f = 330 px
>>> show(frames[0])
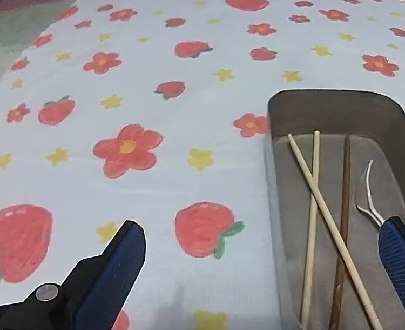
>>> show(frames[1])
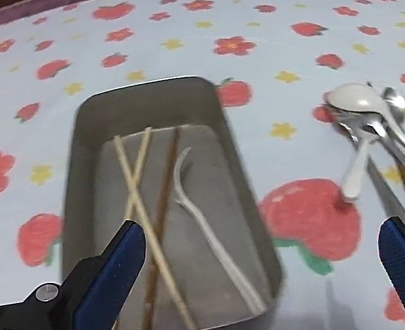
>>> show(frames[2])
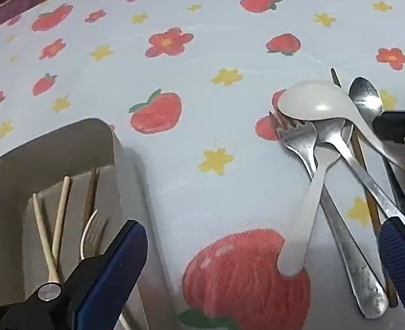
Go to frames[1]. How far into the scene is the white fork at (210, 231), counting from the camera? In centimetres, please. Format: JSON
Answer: {"estimate_cm": 23.1}
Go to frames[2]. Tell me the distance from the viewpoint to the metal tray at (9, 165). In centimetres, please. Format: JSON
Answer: {"estimate_cm": 23.6}
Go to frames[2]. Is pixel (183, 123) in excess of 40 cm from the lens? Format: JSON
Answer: {"estimate": false}
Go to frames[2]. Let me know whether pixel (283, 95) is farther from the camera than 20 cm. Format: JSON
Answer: {"estimate": true}
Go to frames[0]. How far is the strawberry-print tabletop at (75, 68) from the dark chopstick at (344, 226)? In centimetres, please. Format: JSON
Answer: {"estimate_cm": 39.3}
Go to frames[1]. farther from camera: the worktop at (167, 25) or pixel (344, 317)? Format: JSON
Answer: {"estimate": "worktop at (167, 25)"}
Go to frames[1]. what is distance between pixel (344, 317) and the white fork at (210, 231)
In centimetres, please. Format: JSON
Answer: {"estimate_cm": 10.9}
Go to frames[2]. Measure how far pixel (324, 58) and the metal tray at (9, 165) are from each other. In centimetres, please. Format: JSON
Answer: {"estimate_cm": 29.6}
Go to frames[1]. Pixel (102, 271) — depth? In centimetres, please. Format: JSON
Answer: {"estimate_cm": 9.2}
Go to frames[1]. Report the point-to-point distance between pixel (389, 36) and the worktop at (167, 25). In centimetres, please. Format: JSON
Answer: {"estimate_cm": 35.1}
